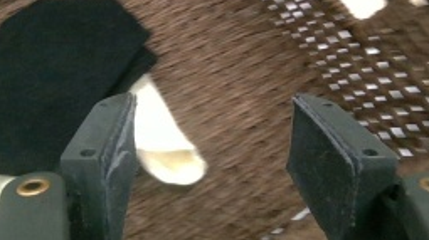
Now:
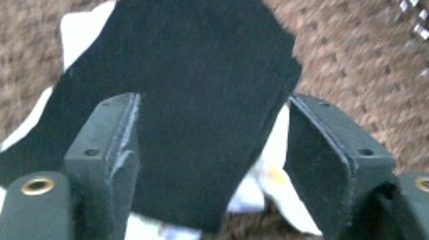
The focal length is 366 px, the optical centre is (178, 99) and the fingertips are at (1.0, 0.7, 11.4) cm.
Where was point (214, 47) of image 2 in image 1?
[76, 46]
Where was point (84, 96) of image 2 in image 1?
out of view
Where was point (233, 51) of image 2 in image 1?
[91, 47]
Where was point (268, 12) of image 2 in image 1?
[130, 16]
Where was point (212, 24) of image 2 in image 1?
[78, 30]
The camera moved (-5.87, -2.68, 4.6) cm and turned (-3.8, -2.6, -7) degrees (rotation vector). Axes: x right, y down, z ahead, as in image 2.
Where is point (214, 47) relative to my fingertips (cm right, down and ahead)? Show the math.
In image 1: (76, 46)
Lens distortion: small
Without the rotation = (76, 46) rotated by (3.8, 2.6, 7) degrees = (101, 11)
Parallax in x = 101 - 214 = -113 px
Pixels from centre = 101 - 178 = -77 px
Depth = (focal length · move right - pixels from centre · move ahead) / parallax = (366 · (-5.87) - (-77) · 4.6) / (-113) = (-2148.42 - (-354.2)) / (-113) = -1794.22 / (-113) = 15.9 cm
Right of the camera = (x - centre x) · depth / focal length = (214 - 178) · 15.9 / 366 = 1.6 cm
Down from the camera = (y - centre y) · depth / focal length = (47 - 99) · 15.9 / 366 = -2.3 cm
From the fingertips = (right, down, depth) - fingertips = (1.6, -2.3, 15.9) - (1.0, 0.7, 11.4) = (0.6, -3.0, 4.5) cm
Between the fingers? no
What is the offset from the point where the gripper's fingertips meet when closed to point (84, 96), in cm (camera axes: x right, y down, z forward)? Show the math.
In image 1: out of view, so can't triangulate
Estimated depth ≈ 14.5 cm
Right of the camera = (x - centre x) · depth / focal length = (84 - 178) · 14.5 / 366 = -3.7 cm
Down from the camera = (y - centre y) · depth / focal length = (96 - 99) · 14.5 / 366 = -0.1 cm
From the fingertips = (right, down, depth) - fingertips = (-3.7, -0.1, 14.5) - (1.0, 0.7, 11.4) = (-4.7, -0.8, 3.1) cm
Between the fingers? no
